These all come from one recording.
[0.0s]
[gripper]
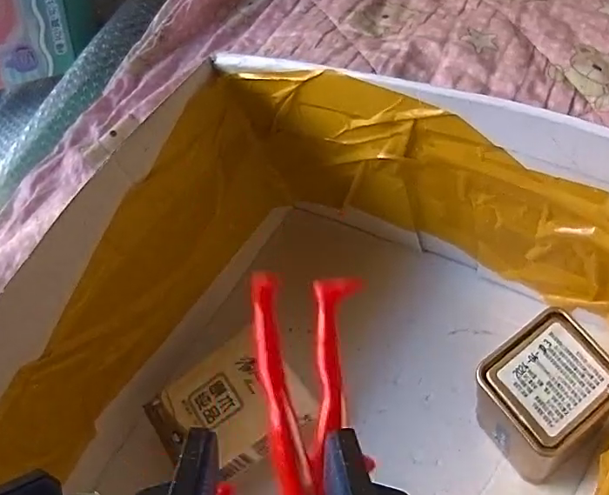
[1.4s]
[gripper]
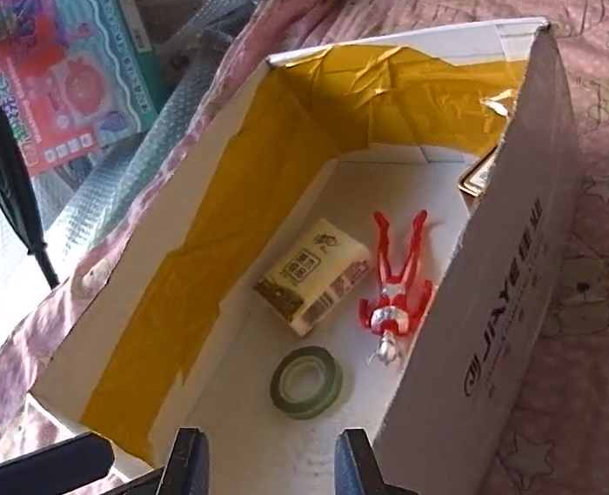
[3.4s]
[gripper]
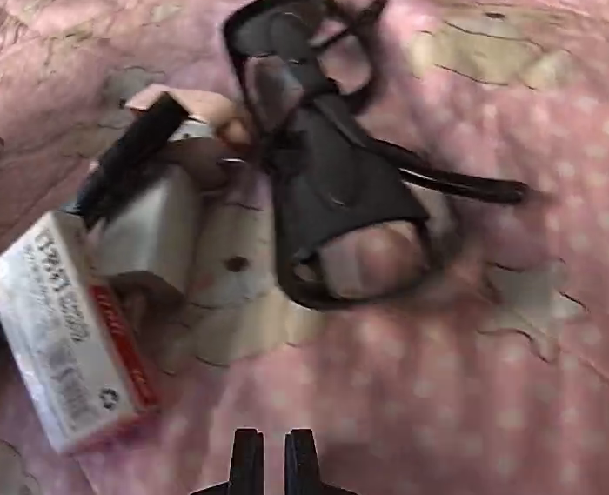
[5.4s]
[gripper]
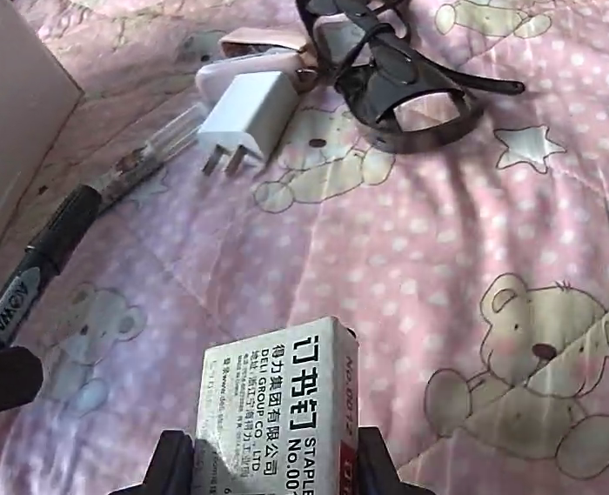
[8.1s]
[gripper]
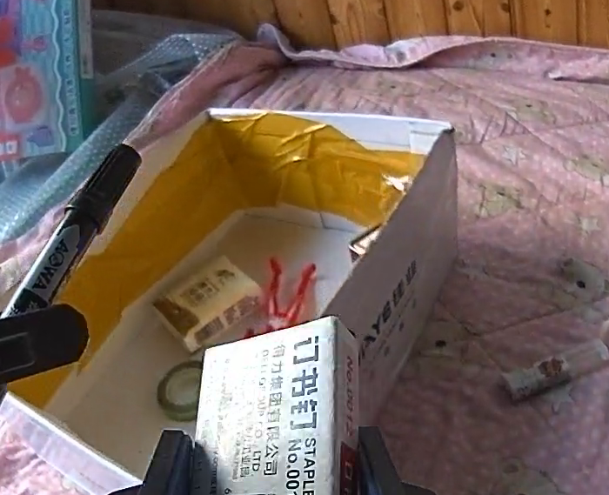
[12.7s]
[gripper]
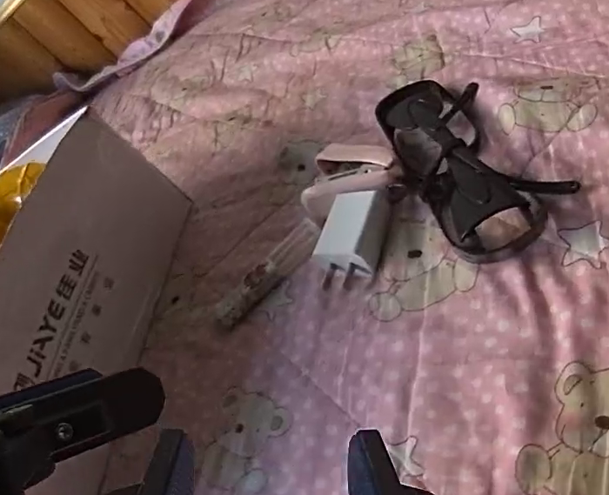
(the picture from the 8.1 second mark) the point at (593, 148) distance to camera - 52.0 centimetres
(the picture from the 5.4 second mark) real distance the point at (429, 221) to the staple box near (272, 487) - 11.5 centimetres
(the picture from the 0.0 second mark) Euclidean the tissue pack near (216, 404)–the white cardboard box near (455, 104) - 17.0 centimetres
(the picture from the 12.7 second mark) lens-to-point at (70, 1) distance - 70.1 centimetres
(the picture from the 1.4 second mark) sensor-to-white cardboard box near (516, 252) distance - 23.0 centimetres
